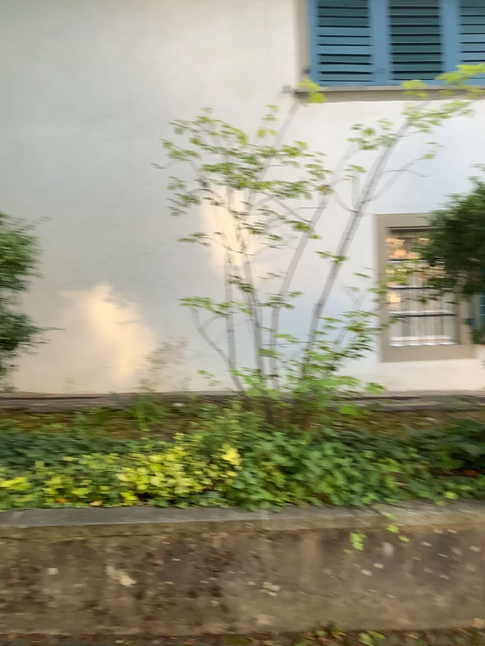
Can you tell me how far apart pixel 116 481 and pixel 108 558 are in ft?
1.09

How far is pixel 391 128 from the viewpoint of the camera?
289cm

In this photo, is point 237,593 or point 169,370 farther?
point 169,370

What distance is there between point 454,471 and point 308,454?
694mm

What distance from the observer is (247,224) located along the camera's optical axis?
3346 mm

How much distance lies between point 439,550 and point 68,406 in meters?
2.81

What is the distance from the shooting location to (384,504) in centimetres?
228

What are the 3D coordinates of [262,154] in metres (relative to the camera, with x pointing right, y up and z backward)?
(0.11, 0.86, -2.86)

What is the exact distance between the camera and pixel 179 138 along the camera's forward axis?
3383mm

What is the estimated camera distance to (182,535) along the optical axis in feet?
7.17

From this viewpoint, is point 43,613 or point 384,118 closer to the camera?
point 43,613

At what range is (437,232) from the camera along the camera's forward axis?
9.50ft

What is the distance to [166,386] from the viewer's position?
489 centimetres

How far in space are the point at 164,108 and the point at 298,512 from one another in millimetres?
2592

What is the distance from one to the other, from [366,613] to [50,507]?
1390 mm

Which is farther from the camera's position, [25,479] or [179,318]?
[179,318]

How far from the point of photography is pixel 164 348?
4926mm

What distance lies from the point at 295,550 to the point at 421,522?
543 mm

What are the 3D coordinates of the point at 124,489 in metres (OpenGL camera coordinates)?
(-0.52, -0.76, -2.35)

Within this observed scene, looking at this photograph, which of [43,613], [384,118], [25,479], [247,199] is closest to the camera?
[43,613]

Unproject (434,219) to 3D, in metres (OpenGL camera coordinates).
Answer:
(1.02, 0.51, -2.83)

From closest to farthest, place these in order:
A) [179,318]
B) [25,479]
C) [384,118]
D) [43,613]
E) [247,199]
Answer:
[43,613] → [25,479] → [384,118] → [247,199] → [179,318]

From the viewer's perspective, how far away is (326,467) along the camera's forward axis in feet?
8.19
